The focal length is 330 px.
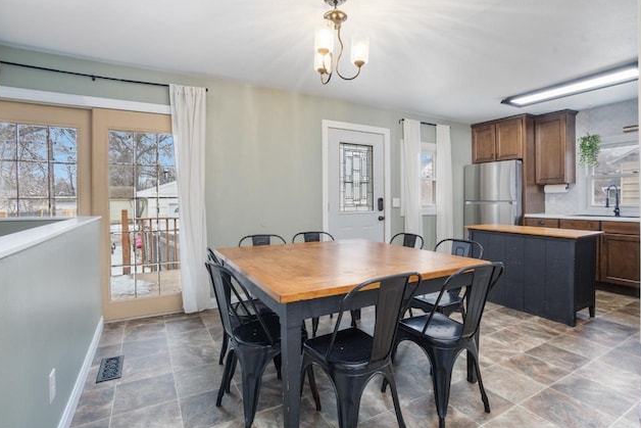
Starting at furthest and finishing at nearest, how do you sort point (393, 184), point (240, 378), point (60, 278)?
point (393, 184)
point (240, 378)
point (60, 278)

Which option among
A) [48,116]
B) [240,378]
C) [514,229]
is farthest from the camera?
[514,229]

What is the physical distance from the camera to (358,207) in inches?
178

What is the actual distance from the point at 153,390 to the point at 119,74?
2839 millimetres

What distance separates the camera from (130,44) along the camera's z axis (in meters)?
2.78

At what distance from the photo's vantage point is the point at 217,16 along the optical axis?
7.79 feet

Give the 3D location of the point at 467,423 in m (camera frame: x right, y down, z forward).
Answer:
(0.77, 1.10, 1.71)

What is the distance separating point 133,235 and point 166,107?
1.34 m

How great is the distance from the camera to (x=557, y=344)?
262cm

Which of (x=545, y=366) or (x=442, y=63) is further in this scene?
(x=442, y=63)

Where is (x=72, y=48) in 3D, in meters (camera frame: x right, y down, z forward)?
(-2.14, -1.43, 2.82)

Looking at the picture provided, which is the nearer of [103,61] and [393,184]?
[103,61]

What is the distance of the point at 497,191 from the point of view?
16.8ft

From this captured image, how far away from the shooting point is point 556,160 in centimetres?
483

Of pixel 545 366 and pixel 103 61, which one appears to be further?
pixel 103 61

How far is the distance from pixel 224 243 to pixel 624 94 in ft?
17.2

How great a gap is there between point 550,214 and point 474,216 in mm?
1109

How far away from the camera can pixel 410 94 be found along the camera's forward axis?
415 centimetres

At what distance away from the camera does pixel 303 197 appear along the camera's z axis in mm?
4083

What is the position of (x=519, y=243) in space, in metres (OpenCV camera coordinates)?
(2.05, 0.31, 3.38)

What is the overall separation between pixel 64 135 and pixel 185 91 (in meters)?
1.16

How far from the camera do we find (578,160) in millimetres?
4866

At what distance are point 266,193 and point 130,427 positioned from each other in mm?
2563
